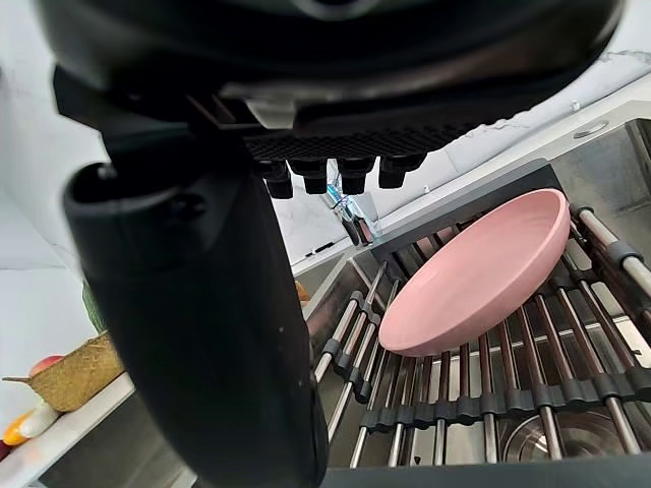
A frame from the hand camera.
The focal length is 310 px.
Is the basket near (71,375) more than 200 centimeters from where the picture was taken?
no

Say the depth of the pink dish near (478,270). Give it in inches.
approximately 11.9 inches

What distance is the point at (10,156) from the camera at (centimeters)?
approximately 93.1 centimeters

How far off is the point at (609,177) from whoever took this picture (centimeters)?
approximately 30.1 centimeters

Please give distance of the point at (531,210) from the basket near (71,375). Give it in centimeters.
approximately 94.3 centimeters

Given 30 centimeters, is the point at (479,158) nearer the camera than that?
no

